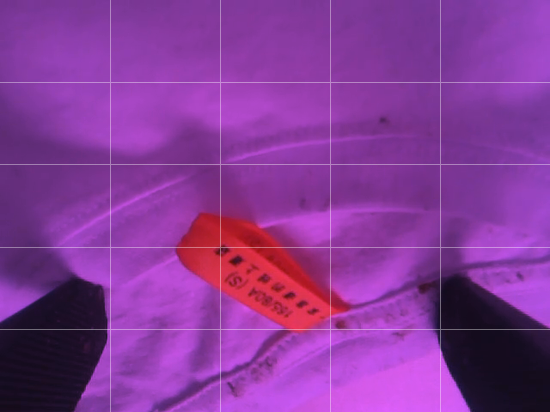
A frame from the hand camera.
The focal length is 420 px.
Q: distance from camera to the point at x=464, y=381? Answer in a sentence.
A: It's 4.3 inches away.
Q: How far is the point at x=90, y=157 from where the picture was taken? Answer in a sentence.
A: It's 3.4 inches away.
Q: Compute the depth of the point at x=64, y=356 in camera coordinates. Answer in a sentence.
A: Its depth is about 3.8 inches.
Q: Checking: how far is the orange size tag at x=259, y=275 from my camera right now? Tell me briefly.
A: 4.1 inches, roughly.
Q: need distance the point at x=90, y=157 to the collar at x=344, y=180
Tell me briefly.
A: Somewhere around 2.1 inches.
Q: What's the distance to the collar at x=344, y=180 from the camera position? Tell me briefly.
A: Approximately 3.7 inches.
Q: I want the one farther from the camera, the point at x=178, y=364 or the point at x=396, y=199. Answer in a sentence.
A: The point at x=178, y=364 is deeper.
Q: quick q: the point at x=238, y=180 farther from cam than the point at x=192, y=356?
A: No.
